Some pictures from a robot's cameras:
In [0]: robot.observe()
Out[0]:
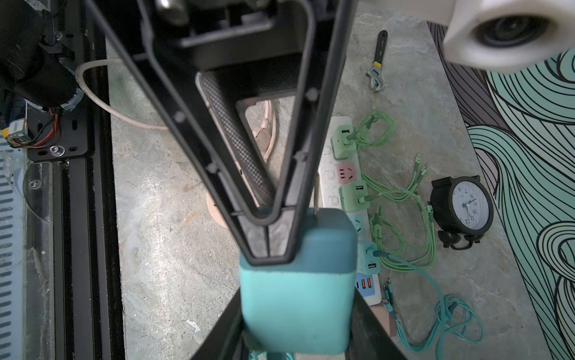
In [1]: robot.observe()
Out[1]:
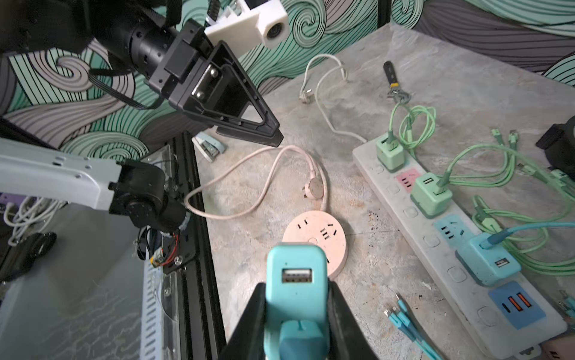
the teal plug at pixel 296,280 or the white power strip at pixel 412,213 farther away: white power strip
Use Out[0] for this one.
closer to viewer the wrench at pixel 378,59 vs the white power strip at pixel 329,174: white power strip
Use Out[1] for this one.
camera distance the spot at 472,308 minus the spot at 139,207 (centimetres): -10.7
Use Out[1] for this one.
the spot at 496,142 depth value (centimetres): 34.3
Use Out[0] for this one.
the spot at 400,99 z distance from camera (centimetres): 45.2
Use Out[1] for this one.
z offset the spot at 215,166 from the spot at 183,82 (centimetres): 34.1
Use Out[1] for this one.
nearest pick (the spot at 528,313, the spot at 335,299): spot at 335,299
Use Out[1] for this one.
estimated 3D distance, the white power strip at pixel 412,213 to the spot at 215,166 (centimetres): 43.3
